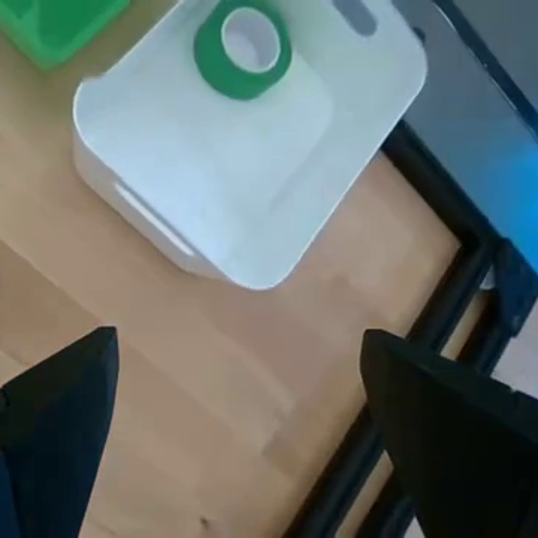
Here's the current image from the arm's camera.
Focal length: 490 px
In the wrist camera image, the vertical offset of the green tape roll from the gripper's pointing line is 8.1 centimetres up.
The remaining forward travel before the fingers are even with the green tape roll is 25.3 centimetres.
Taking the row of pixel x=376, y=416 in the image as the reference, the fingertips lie above it.
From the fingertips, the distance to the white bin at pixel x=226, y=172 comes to 23.6 centimetres.
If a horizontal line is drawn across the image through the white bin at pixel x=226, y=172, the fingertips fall below it.
